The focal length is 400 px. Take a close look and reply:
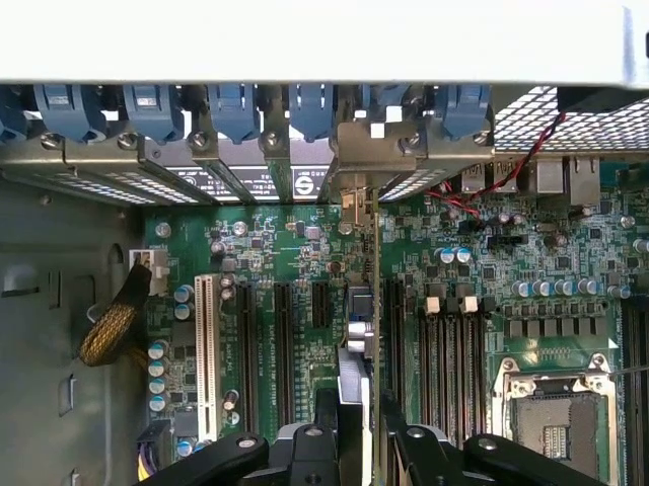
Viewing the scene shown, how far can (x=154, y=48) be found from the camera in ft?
0.230

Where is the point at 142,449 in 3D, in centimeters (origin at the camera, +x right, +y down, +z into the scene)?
(-8.8, 9.8, 19.2)

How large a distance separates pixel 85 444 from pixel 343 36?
0.187 metres

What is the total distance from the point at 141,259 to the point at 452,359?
0.575ft

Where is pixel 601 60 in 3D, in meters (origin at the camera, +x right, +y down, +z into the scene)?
(0.054, -0.036, 0.077)

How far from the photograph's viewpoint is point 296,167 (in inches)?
5.33

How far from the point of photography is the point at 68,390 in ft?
0.515

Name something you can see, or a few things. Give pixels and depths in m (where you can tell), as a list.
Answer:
- gpu [377, 304]
- motherboard [283, 253]: 0.223 m

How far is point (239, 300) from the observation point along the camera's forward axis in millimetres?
218

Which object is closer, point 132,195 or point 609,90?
point 609,90

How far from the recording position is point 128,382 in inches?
8.10

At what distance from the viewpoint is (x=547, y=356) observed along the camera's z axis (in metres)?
0.231

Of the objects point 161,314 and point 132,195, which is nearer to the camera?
point 132,195

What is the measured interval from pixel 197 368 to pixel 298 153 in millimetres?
148

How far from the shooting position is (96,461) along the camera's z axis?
6.92 inches

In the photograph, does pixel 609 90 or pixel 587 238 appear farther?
pixel 587 238

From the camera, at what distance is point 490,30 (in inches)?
2.92

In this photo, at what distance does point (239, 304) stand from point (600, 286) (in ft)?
0.692
